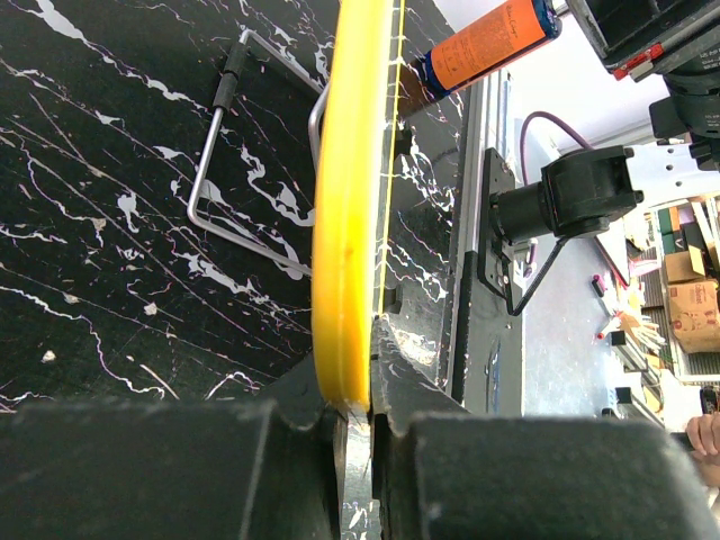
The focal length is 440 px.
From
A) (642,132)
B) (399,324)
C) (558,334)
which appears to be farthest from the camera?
(642,132)

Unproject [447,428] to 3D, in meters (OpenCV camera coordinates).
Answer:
(0.007, 0.013, 0.038)

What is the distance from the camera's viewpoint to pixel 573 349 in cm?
66.9

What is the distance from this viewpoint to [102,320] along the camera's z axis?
0.210 metres

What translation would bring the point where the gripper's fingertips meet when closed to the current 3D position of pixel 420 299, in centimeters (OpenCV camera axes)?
(5.6, 0.4, 25.5)

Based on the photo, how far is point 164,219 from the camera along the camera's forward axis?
0.242 meters

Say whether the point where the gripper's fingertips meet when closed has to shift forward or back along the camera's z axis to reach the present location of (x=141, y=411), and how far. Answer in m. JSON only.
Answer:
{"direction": "back", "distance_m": 0.114}

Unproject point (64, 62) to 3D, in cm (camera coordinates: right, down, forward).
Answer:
(-15.0, -10.7, 21.9)

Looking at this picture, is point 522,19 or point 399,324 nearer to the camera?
point 399,324

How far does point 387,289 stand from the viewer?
1.180ft

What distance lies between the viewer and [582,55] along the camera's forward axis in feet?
2.193

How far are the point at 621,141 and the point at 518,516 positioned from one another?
0.933 metres

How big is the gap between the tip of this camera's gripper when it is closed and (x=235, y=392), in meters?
0.134

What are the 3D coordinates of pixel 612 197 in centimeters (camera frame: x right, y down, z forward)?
(25.1, -7.7, 43.5)

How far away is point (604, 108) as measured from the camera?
0.749m

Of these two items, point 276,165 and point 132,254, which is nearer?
point 132,254

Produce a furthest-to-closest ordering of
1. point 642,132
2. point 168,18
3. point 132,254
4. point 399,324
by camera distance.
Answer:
1. point 642,132
2. point 399,324
3. point 168,18
4. point 132,254

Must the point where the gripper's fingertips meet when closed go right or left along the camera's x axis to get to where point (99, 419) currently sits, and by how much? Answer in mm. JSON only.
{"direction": "left", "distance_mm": 19}

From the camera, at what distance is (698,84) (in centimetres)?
23.0

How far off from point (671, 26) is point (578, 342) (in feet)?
1.948

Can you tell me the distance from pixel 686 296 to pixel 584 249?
2875 mm

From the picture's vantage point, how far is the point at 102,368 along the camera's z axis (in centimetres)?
20.5

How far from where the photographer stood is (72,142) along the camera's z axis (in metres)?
0.215

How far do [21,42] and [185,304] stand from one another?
0.481 feet

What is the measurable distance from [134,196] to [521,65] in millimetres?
669

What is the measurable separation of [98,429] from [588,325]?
826mm

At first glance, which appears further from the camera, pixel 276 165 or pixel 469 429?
pixel 276 165
